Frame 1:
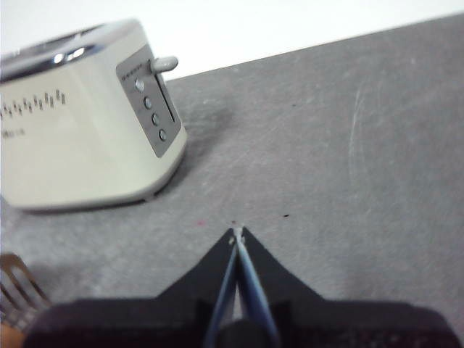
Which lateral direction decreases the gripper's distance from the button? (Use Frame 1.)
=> left
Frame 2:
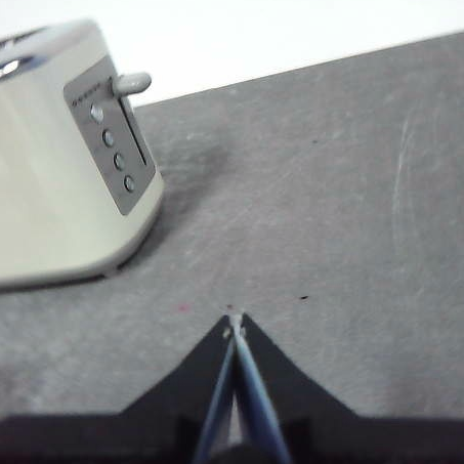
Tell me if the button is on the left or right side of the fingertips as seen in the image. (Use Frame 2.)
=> left
